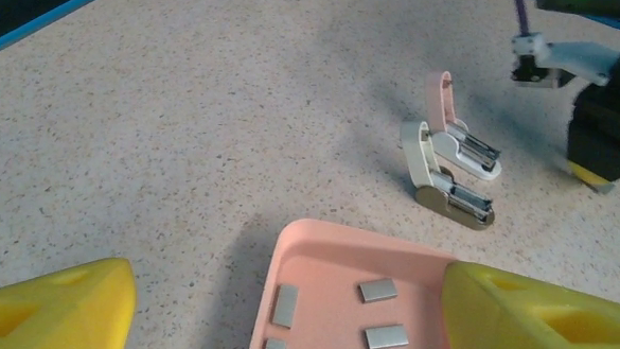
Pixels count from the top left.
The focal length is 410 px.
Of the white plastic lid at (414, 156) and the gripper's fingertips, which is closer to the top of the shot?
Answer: The white plastic lid at (414, 156) is closer to the top edge than the gripper's fingertips.
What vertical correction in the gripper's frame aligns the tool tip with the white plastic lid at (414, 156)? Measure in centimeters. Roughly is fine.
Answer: Go 9 cm down.
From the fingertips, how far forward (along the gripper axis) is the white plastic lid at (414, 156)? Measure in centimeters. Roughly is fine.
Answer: About 20 cm, forward only.
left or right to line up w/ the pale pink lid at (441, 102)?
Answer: Hmm, right.
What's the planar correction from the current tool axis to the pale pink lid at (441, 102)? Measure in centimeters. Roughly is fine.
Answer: Go 13 cm right and 6 cm down.
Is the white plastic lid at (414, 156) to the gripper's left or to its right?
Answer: Easy: right.
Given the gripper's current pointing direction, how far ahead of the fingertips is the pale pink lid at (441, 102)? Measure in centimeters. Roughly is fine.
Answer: That'd be 26 cm.
